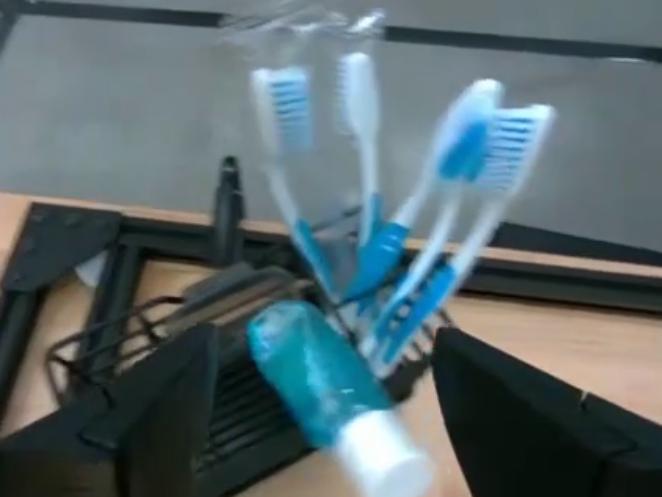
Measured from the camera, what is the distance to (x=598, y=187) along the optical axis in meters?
1.47

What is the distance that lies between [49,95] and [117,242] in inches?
55.14

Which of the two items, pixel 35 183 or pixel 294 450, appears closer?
pixel 294 450

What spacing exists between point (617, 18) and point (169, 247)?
1975mm

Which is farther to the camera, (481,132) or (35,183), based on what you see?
(35,183)

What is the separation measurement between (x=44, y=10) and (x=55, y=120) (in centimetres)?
48.5

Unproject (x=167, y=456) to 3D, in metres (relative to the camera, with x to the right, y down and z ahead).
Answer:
(-0.024, 0.030, 0.071)

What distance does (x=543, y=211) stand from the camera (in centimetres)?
141.3

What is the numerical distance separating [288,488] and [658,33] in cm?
203.8

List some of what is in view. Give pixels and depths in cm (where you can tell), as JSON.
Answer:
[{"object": "teal toothpaste tube", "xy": [323, 387]}, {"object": "toothbrushing station", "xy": [239, 403], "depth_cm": 26.0}]

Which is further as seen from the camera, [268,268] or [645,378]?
[645,378]

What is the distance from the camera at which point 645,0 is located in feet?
6.08

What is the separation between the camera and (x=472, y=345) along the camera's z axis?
9.7cm

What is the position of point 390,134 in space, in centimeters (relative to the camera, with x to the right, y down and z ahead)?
(16.5, -32.4, 148.1)

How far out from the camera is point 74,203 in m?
0.32

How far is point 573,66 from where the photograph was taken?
5.503 ft

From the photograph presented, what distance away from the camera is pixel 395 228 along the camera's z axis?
20.4cm

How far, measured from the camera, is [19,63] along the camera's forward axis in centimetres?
147.5
